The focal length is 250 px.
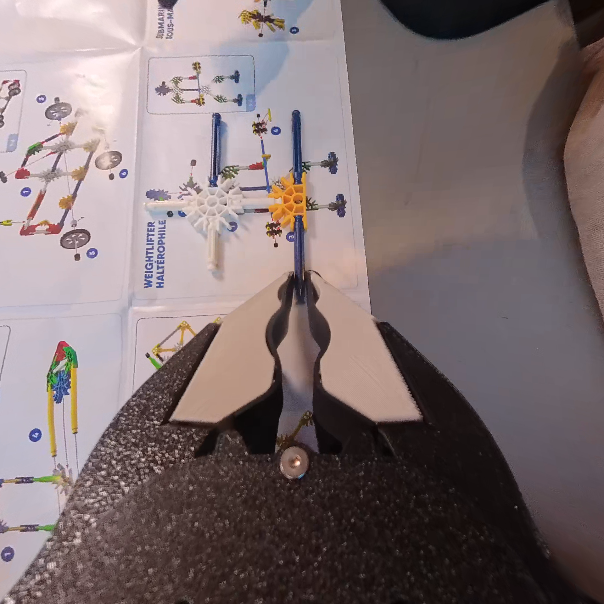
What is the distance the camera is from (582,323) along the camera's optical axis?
0.15m

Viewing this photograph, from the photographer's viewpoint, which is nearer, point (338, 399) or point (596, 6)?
point (338, 399)

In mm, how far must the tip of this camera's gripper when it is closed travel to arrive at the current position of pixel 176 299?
77

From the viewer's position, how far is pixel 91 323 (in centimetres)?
15.2

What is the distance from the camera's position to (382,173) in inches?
6.52

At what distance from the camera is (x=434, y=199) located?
162 mm

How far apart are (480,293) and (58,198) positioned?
0.896 ft

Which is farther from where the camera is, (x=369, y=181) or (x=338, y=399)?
(x=369, y=181)

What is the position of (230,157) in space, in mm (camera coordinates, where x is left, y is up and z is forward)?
(48, 97, 169)

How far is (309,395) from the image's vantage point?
5.63 inches

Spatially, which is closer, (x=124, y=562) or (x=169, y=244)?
(x=124, y=562)

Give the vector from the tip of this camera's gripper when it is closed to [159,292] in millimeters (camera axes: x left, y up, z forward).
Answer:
(87, -9, 2)

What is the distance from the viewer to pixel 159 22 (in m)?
0.19

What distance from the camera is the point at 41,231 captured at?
6.35 inches

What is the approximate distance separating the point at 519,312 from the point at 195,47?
0.28 meters

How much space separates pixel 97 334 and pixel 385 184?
200 mm

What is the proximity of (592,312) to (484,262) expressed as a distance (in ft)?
0.22

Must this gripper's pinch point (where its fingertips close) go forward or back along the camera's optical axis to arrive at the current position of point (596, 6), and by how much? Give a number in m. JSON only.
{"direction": "forward", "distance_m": 0.036}

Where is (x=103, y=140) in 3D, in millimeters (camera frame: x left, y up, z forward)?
(134, 109, 172)

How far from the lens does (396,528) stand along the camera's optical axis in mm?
43

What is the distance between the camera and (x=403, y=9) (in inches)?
7.02

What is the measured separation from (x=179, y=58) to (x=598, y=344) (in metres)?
0.33

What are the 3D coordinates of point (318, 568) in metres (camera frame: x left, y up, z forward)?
(-0.003, -0.041, 0.039)

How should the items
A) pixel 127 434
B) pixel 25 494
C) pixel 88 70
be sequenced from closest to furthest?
pixel 127 434
pixel 25 494
pixel 88 70

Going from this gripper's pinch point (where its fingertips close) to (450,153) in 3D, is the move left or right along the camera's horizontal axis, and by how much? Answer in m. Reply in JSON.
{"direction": "right", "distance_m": 0.098}

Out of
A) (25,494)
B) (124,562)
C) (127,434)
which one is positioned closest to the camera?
(124,562)

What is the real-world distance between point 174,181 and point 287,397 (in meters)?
0.15
